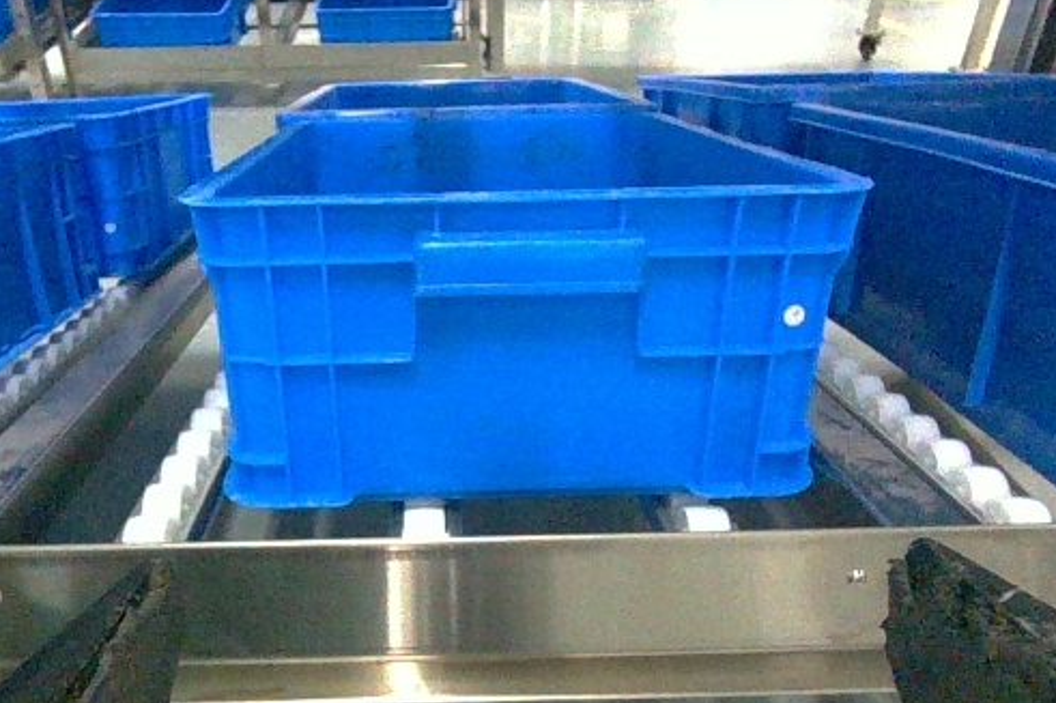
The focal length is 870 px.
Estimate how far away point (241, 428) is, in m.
0.44
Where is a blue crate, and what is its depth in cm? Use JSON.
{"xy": [523, 299], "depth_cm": 40.7}
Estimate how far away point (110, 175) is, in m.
0.85
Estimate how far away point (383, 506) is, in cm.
46.4
